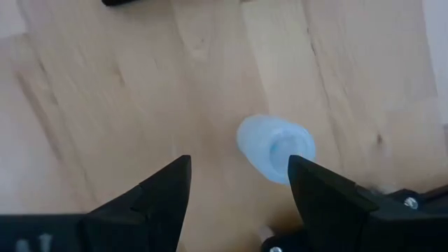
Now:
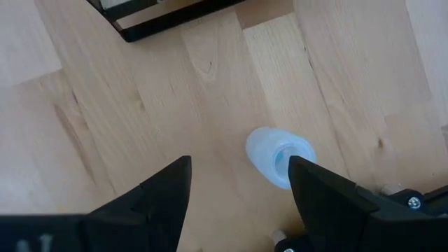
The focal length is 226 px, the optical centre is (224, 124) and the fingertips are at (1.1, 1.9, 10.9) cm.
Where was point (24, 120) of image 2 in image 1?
out of view
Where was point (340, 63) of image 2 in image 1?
[345, 50]
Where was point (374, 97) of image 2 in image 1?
[377, 89]
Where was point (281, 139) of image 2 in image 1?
[278, 128]
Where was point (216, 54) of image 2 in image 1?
[209, 31]
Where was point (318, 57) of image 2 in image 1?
[321, 42]
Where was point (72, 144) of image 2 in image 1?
[37, 120]
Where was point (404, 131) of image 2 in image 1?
[404, 128]
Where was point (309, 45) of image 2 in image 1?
[313, 28]
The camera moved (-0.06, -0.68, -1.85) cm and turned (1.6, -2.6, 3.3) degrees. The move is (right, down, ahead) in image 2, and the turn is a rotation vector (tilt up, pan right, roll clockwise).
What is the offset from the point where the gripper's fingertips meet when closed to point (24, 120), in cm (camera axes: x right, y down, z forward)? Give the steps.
In image 1: out of view, so can't triangulate
Depth by eye ≈ 17.6 cm
Right of the camera ≈ -15.8 cm
Down from the camera ≈ -0.3 cm
From the fingertips = (right, down, depth) - fingertips = (-15.8, -0.3, 17.6) - (1.1, 1.9, 10.9) = (-16.9, -2.2, 6.7) cm
Between the fingers? no
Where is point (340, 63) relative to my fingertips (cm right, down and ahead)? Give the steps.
In image 1: (345, 50)
Lens distortion: small
With the camera's turn undone = (345, 50) rotated by (-1.6, 2.6, -3.3) degrees = (353, 48)
Parallax in y = 48 - 63 = -15 px
Pixels from centre = 48 - 124 = -76 px
Depth = (focal length * move down - pixels from centre * move ahead) / parallax = (226 * (-0.68) - (-76) * (-1.85)) / (-15) = (-153.68 - 140.6) / (-15) = -294.28 / (-15) = 19.6 cm
Right of the camera ≈ 10.2 cm
Down from the camera ≈ -5.4 cm
From the fingertips = (right, down, depth) - fingertips = (10.2, -5.4, 19.6) - (1.1, 1.9, 10.9) = (9.1, -7.3, 8.7) cm
Between the fingers? no
